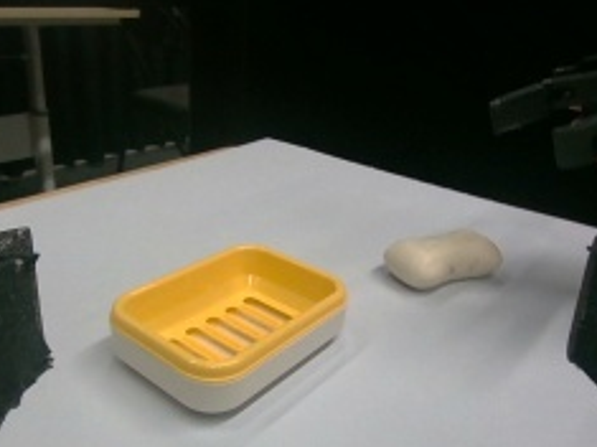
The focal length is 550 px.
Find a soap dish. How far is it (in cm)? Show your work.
Location: (232, 321)
Endpoints: (137, 370), (339, 280)
Size in pixels = sqrt((339 - 137)^2 + (370 - 280)^2) = 221 px
Actual size: about 13.4 cm
Depth = focal length * actual size / size in pixels = 550 * 13.4 / 221 = 33.3 cm
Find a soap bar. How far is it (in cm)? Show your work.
Location: (445, 257)
Endpoints: (438, 235), (446, 282)
Size in pixels = sqrt((446 - 438)^2 + (282 - 235)^2) = 48 px
Actual size: about 3.7 cm
Depth = focal length * actual size / size in pixels = 550 * 3.7 / 48 = 42.4 cm
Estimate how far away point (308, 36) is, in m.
0.991
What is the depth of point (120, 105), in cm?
238.2
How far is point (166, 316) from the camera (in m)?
0.337
